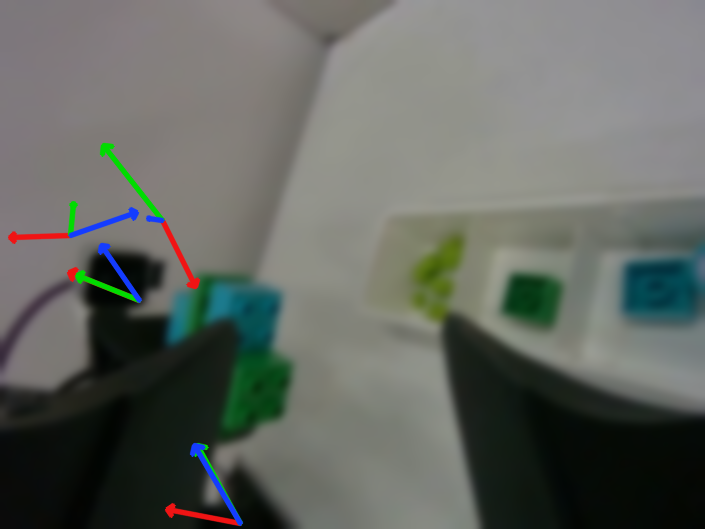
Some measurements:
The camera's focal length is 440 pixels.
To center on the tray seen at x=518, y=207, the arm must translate right.
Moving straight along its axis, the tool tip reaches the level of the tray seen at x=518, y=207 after 13 cm.
